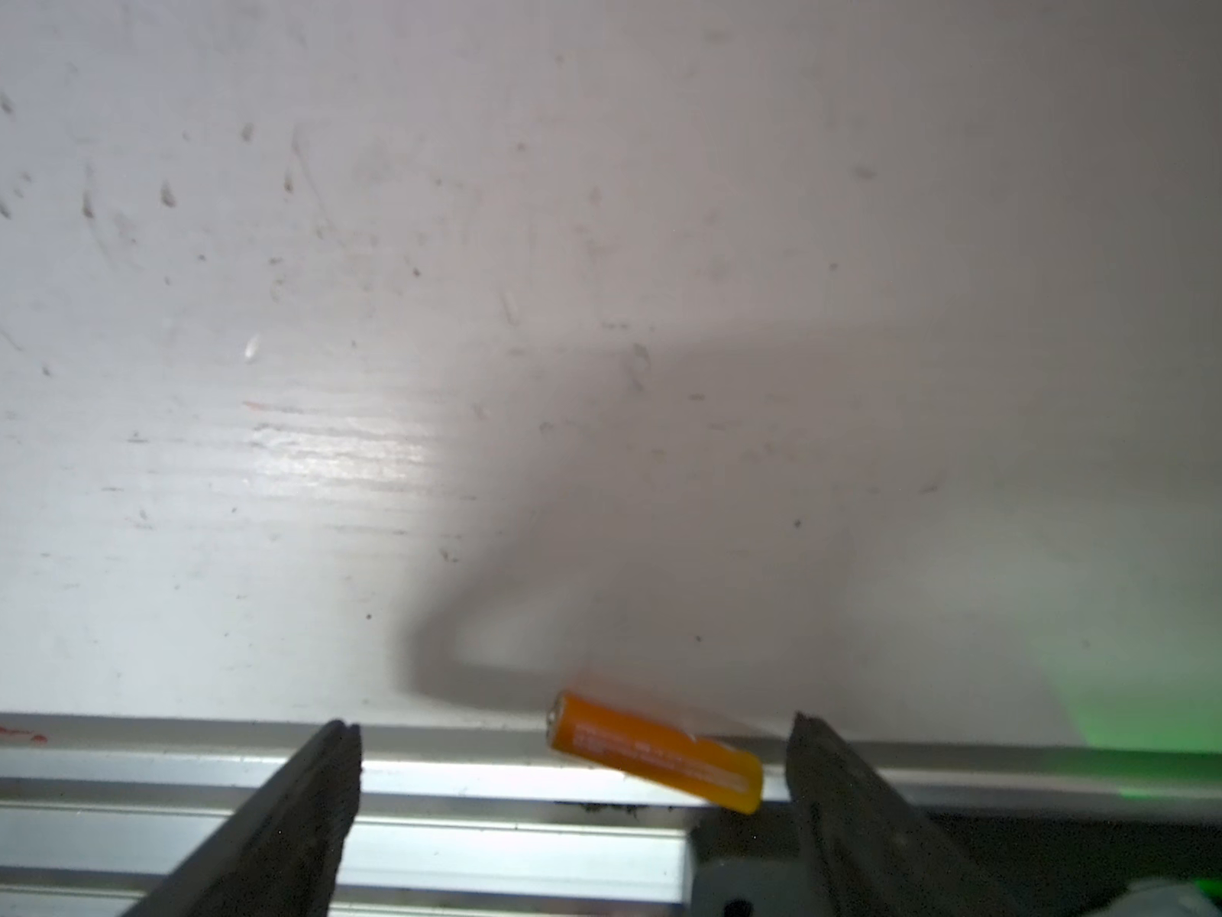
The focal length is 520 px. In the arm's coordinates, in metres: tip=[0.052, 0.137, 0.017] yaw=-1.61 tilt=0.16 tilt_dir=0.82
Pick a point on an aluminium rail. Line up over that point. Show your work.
Aluminium rail: at (82, 793)
Spot straight below the gripper: (574, 710)
Gap right in the picture ~ -0.121 m
Gap up in the picture ~ -0.037 m
Picture right, in the arm's axes = (cos(yaw), sin(yaw)) = (cos(-1.61), sin(-1.61)) = (-0.039, -0.999)
Picture up, in the arm's axes = (-sin(yaw), cos(yaw)) = (0.999, -0.039)
Move = gap right * picture right + gap up * picture up = -0.121 * (-0.039, -0.999) + (-0.037) * (0.999, -0.039) = (-0.032, 0.122) m
Target = tip + move = (0.052, 0.137) + (-0.032, 0.122) = (0.020, 0.259) m
Length of the move = sqrt((-0.032)**2 + 0.122**2) = 0.126 m
Already lined up (within 0.02 m)? 0.126 >= 0.02, so no
